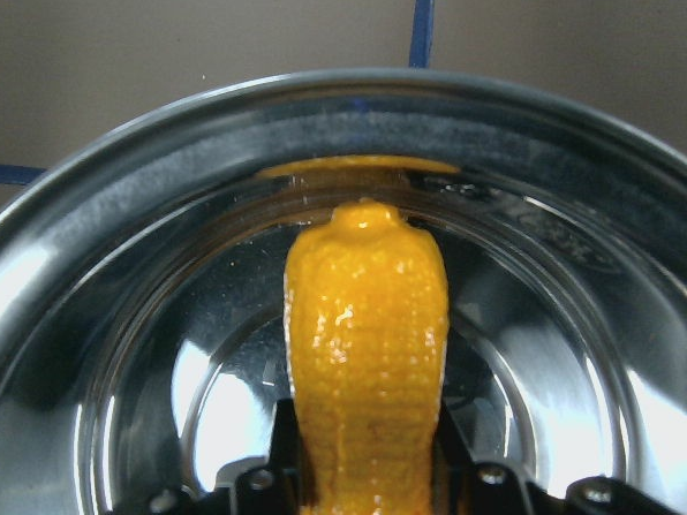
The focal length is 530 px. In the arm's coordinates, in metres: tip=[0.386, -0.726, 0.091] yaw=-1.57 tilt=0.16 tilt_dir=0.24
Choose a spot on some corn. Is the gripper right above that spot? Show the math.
Corn: pixel (367, 355)
Spot straight below the gripper: (361, 435)
Gap right in the picture ≈ 0.001 m
Gap up in the picture ≈ 0.028 m
Picture right, in the arm's axes = (cos(yaw), sin(yaw)) = (cos(-1.57), sin(-1.57)) = (0.001, -1.000)
Picture up, in the arm's axes = (-sin(yaw), cos(yaw)) = (1.000, 0.001)
Move = gap right × picture right + gap up × picture up = 0.001 × (0.001, -1.000) + 0.028 × (1.000, 0.001) = (0.028, -0.001) m
Target = tip + move = (0.386, -0.726) + (0.028, -0.001) = (0.414, -0.727) m
Distance to move = √(0.028² + (-0.001)²) = 0.028 m
Lined up (within 0.02 m)? 0.028 ≥ 0.02, so no
